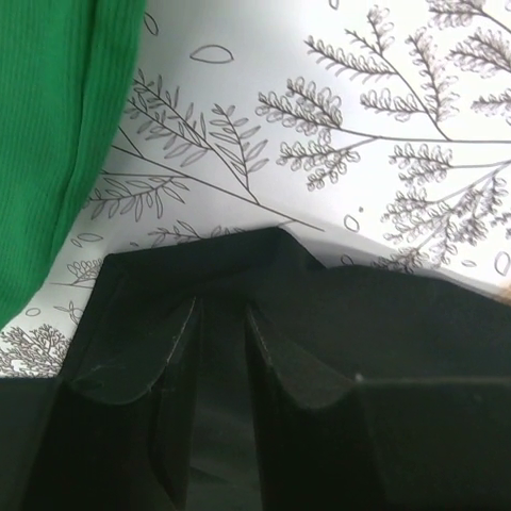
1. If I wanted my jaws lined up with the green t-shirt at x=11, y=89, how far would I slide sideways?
About 5.3 cm to the left.
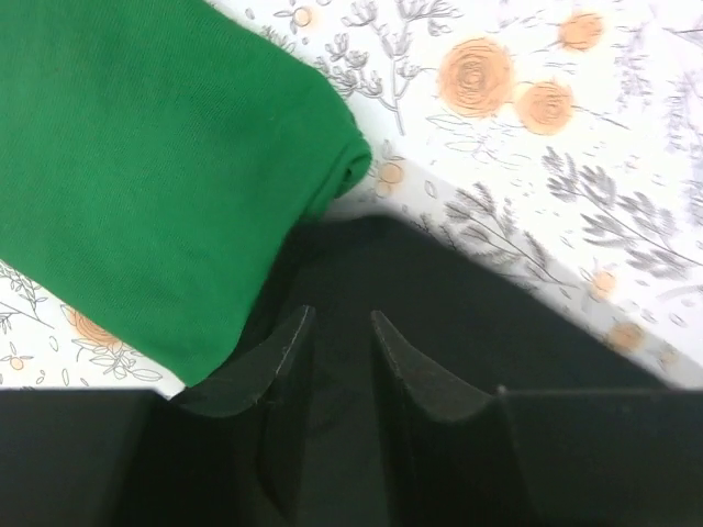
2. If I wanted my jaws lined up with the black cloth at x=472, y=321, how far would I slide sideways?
About 7.4 cm to the right.
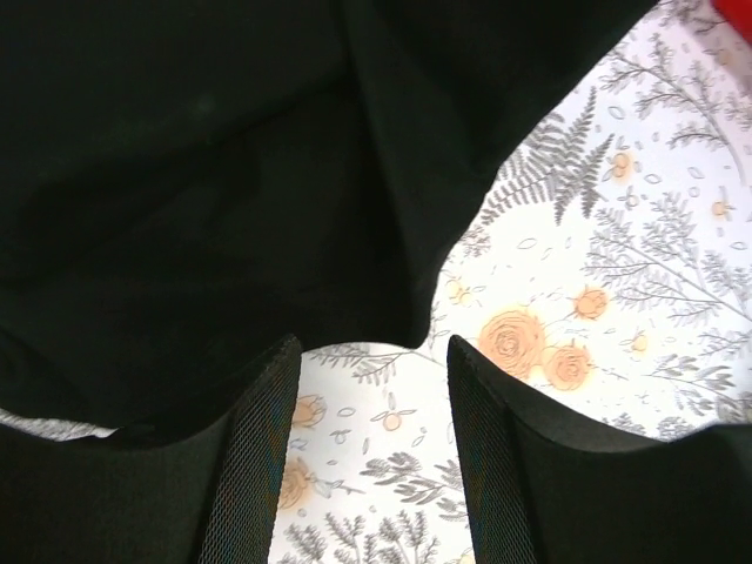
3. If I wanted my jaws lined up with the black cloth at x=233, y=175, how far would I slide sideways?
About 5.9 cm to the left.
